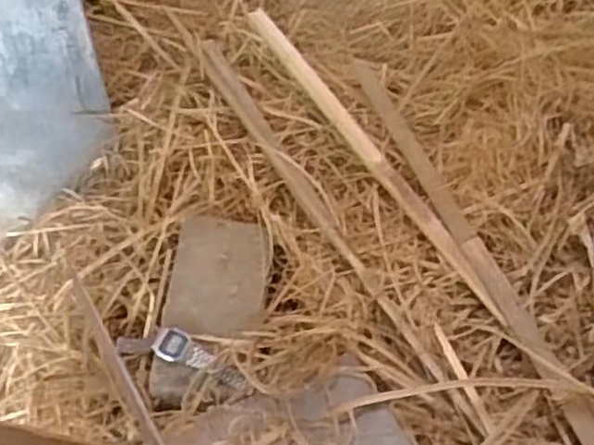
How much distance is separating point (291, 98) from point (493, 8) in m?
0.26

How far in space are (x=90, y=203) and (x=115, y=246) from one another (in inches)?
2.27

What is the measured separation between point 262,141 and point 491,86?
0.870ft

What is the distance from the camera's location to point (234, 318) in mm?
743

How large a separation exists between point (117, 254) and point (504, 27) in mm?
513

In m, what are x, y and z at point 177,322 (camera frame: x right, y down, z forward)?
(-0.120, 0.101, 0.724)

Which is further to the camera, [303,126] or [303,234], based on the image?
[303,126]

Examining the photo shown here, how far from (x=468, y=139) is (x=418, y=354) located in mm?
254

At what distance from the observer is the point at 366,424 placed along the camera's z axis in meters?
0.62

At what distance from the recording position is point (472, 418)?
66.0 centimetres

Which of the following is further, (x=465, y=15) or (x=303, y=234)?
(x=465, y=15)

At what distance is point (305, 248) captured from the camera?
78.6 cm

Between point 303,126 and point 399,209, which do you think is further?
point 303,126

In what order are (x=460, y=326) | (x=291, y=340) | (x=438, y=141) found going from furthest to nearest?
(x=438, y=141), (x=460, y=326), (x=291, y=340)

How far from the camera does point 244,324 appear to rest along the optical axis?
0.74 meters

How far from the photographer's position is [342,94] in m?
0.92

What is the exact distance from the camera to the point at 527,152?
0.76 m

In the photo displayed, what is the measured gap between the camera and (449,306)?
756 mm

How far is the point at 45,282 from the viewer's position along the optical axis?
778 mm

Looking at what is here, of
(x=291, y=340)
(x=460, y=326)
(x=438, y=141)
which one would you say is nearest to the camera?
(x=291, y=340)

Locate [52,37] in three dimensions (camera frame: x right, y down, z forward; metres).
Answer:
(-0.249, -0.188, 0.725)

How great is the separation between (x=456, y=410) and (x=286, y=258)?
237 mm

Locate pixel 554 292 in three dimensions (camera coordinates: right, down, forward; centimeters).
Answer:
(26.2, 7.1, 75.0)
